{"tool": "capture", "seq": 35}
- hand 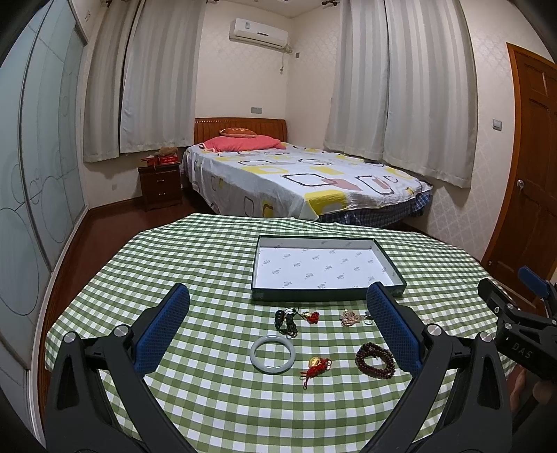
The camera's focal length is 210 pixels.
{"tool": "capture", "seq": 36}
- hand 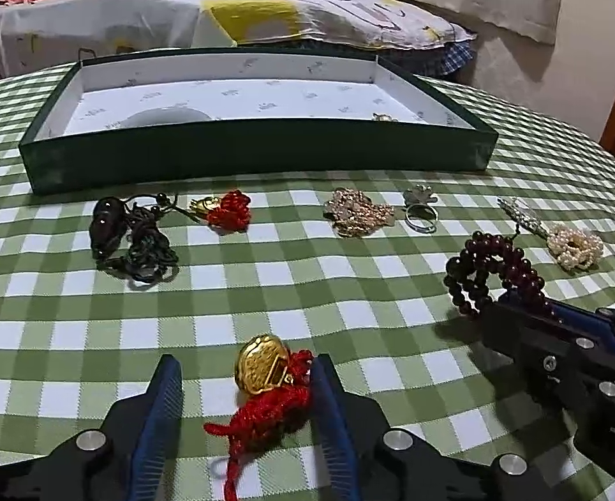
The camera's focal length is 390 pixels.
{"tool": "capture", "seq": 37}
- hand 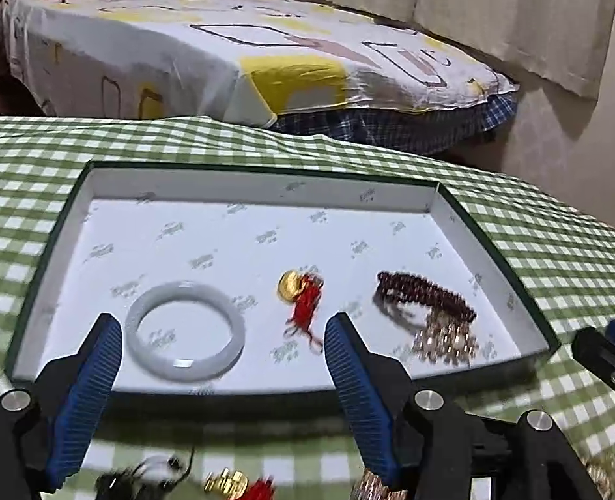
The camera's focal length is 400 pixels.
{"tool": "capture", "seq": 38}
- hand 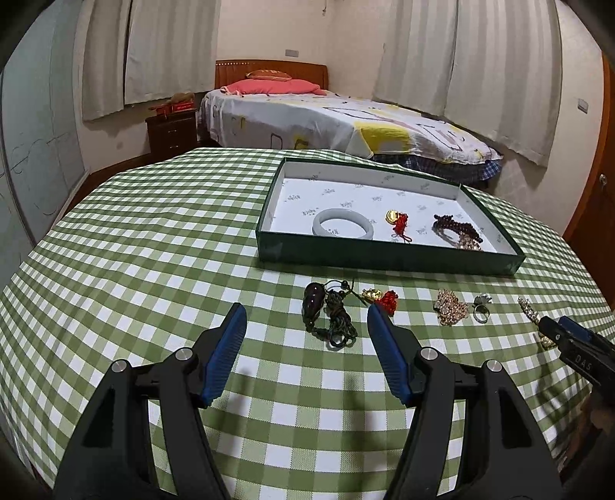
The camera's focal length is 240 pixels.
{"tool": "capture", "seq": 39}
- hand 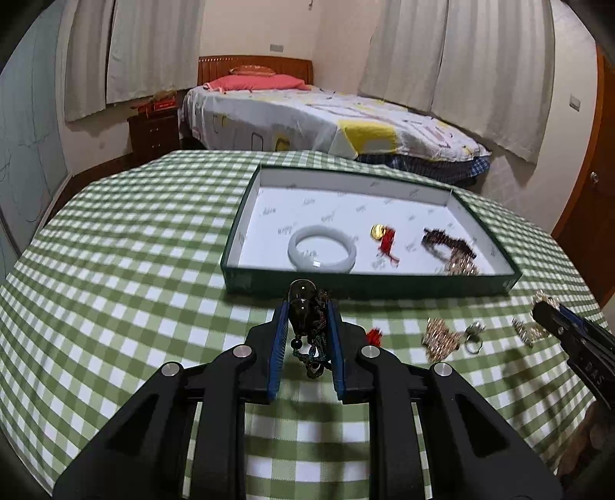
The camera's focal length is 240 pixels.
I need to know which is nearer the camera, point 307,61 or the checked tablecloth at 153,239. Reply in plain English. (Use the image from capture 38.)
Of point 307,61 and the checked tablecloth at 153,239, the camera is closer to the checked tablecloth at 153,239.
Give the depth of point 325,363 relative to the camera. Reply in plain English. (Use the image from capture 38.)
Seen from the camera, point 325,363 lies at a depth of 144 mm.
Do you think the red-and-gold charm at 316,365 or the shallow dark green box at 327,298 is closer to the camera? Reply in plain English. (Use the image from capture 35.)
Of the shallow dark green box at 327,298 and the red-and-gold charm at 316,365, the one nearer the lens is the red-and-gold charm.
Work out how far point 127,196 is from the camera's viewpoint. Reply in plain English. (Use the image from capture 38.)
Looking through the camera, point 127,196 is about 308 mm away.
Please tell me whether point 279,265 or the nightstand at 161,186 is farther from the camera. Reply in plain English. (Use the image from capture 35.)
Between point 279,265 and the nightstand at 161,186, the object deeper in the scene is the nightstand at 161,186.
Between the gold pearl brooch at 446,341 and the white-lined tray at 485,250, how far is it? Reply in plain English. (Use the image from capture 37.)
Straight-line distance, the white-lined tray at 485,250 to the gold pearl brooch at 446,341: 106 mm.
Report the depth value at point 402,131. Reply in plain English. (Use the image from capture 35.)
The range from the camera to point 402,131 is 1521 mm.
